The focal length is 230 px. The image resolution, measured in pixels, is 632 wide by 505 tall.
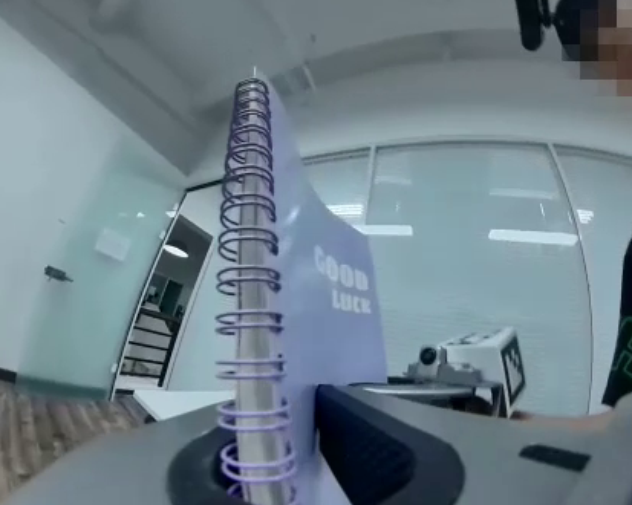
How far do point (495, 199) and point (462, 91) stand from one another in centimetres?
98.2

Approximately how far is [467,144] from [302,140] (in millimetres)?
1165

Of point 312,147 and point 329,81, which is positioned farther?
point 329,81

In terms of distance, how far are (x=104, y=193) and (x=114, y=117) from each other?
787 mm

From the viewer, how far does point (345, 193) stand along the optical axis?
4.425 ft

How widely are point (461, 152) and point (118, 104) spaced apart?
2971 mm

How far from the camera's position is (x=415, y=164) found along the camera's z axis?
48.37 inches

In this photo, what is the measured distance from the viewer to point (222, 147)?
2.289 metres

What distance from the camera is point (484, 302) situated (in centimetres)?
81.3

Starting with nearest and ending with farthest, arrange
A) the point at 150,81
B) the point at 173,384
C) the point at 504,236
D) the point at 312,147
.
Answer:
1. the point at 504,236
2. the point at 173,384
3. the point at 312,147
4. the point at 150,81

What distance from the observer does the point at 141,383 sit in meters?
1.922

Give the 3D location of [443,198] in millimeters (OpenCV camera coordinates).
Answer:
(637, -277, 1080)

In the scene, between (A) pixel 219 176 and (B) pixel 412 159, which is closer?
(B) pixel 412 159

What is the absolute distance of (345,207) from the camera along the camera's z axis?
4.266ft

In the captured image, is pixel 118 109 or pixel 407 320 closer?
pixel 407 320

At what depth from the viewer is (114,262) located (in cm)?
162.1

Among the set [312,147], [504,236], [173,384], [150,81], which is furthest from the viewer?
[150,81]

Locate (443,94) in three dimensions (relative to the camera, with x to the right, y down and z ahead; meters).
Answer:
(0.914, -1.139, 1.381)

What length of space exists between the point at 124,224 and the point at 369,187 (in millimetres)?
2080

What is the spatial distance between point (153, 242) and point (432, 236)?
231.2 centimetres

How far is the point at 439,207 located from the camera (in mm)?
1067

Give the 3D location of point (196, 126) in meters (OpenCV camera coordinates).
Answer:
(-1.462, -1.597, 2.490)

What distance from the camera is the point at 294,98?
84.23 inches
